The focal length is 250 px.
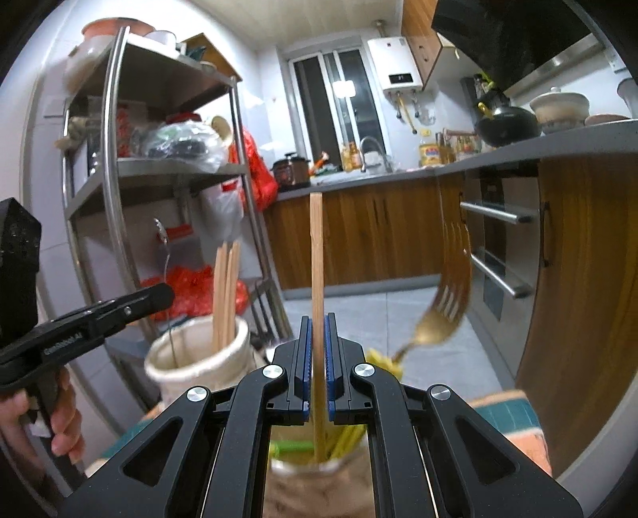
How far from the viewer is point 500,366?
651mm

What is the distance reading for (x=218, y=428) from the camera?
62mm

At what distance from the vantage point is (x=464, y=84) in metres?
1.23

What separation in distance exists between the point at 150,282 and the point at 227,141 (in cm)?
97.8

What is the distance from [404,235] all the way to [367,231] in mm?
243

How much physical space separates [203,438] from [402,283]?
1.66 metres

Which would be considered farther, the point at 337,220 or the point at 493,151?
the point at 337,220

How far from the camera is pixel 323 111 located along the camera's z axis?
1976 millimetres

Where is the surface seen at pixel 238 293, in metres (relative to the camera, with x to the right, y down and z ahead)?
(-0.241, 0.086, 0.695)

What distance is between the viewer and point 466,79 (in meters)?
1.17

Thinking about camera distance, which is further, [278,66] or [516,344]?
[278,66]

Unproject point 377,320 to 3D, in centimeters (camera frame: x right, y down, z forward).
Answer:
(32.3, 32.0, 135.0)

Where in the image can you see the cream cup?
[199,359]

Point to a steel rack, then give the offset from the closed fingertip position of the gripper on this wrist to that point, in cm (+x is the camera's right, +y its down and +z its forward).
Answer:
(160, 167), offset (-36.1, -25.3, 30.5)

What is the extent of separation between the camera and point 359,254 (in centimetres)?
161.6

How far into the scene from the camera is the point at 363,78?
70.51 inches

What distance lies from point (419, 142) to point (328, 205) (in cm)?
100.7

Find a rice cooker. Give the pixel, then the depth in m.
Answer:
(291, 171), 1.634 m

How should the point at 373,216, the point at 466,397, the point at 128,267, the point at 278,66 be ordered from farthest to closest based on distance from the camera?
1. the point at 278,66
2. the point at 373,216
3. the point at 466,397
4. the point at 128,267

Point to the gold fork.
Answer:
(437, 318)

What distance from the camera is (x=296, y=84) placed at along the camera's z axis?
1931 mm

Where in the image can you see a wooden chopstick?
(316, 247)
